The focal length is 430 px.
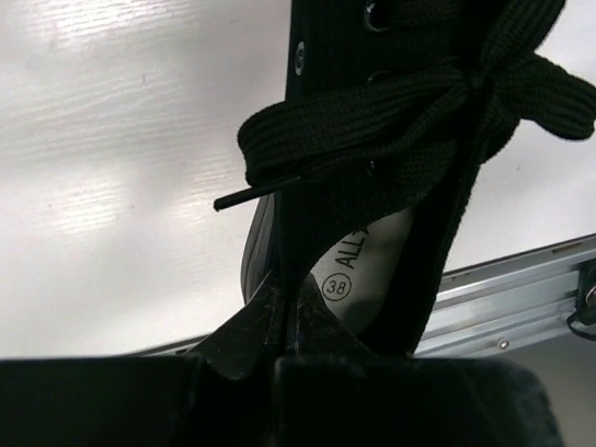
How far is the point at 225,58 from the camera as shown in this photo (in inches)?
10.41

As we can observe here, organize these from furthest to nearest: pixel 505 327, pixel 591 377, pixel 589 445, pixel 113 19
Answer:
pixel 589 445, pixel 591 377, pixel 505 327, pixel 113 19

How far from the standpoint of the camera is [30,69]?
9.72 inches

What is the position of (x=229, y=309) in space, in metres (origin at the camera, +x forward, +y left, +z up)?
(0.332, 0.053, -0.067)

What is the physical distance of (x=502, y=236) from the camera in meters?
0.356

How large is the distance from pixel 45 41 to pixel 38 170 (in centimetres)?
7.6

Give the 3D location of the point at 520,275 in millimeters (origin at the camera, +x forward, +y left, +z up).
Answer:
(375, -199, -46)

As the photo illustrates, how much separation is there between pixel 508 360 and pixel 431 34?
39.7cm

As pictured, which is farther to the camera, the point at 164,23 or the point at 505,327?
the point at 505,327

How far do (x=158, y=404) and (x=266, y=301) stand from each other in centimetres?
7.8

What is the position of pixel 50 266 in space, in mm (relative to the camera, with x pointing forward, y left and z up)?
(292, 167, -29)

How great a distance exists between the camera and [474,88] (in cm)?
10.5

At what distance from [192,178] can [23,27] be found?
0.400ft

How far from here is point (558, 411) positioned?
0.454 metres

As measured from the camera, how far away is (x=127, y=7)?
0.802 feet

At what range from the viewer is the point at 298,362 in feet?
0.113

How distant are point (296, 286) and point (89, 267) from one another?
227mm

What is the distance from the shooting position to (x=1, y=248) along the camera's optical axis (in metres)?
0.281

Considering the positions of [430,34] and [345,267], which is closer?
[430,34]

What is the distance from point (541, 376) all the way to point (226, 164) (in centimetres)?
38.7

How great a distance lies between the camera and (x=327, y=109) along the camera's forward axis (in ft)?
0.329

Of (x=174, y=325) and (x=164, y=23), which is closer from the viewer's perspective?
(x=164, y=23)

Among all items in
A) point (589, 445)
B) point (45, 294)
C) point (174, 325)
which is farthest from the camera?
point (589, 445)
